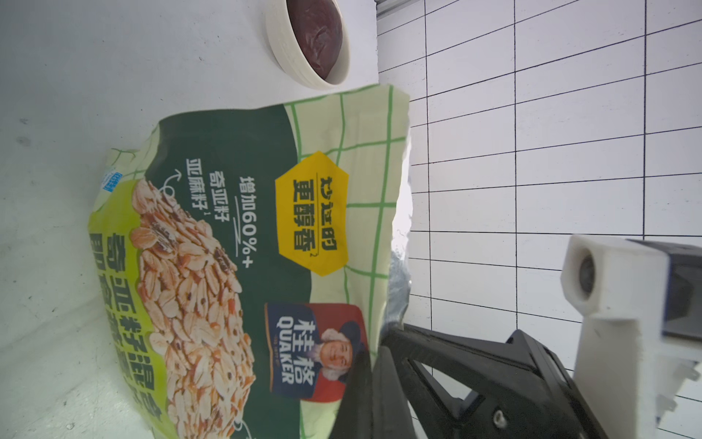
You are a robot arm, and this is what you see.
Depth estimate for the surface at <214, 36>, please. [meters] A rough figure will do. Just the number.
0.24

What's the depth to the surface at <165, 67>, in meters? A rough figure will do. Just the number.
0.20

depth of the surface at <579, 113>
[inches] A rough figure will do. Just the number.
16

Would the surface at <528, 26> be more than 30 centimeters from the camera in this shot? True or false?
True

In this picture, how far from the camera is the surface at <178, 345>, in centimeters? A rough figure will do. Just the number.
12

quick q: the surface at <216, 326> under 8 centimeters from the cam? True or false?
False

